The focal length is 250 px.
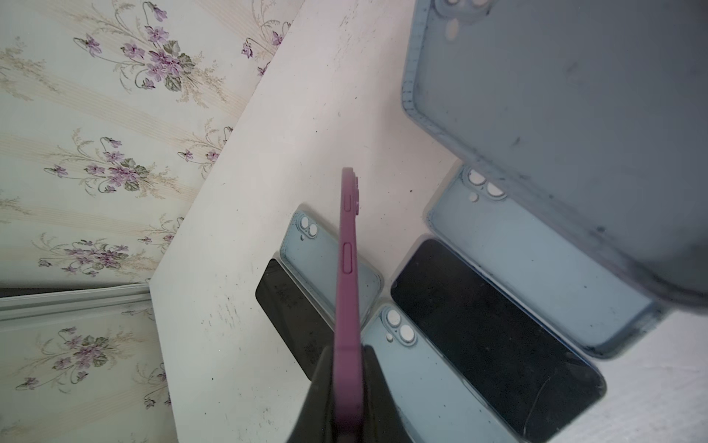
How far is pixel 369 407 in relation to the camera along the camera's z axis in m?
0.065

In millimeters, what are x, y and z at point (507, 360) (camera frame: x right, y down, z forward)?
(122, 102, 191)

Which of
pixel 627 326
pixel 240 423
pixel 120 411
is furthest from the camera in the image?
pixel 120 411

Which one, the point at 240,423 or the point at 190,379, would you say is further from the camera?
the point at 190,379

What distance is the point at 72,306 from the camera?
1.768 ft

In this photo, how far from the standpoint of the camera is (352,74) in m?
0.308

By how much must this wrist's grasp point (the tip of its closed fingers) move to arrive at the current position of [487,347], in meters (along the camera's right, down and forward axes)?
(0.112, 0.045, 0.105)

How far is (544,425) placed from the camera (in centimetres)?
17.7

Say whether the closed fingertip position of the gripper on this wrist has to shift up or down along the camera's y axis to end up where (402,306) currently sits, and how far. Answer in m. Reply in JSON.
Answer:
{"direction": "down", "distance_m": 0.028}

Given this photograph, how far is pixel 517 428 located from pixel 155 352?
744mm

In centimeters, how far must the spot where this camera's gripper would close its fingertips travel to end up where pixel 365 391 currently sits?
2.5

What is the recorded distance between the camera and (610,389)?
0.534ft

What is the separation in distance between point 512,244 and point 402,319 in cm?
11.7

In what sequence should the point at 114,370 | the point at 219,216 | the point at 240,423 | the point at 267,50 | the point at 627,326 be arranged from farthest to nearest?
1. the point at 114,370
2. the point at 219,216
3. the point at 267,50
4. the point at 240,423
5. the point at 627,326

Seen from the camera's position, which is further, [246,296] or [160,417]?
[160,417]

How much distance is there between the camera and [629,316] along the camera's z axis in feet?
0.524

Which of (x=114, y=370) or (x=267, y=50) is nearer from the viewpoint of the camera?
(x=267, y=50)

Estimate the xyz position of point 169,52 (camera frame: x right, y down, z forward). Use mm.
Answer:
(-270, -232, 373)

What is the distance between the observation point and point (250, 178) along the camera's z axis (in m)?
0.415

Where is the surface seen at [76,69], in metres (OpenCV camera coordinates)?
(-0.376, -0.192, 0.342)

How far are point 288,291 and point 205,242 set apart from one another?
25.6 centimetres

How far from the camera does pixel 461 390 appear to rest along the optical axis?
0.209 metres

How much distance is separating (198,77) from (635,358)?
581 millimetres

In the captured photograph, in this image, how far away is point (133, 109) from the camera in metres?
0.400

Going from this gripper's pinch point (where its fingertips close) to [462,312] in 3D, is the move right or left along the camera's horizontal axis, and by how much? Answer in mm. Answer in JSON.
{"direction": "right", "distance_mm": 97}

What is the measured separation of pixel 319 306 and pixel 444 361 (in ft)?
0.491

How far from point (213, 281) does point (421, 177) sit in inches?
16.12
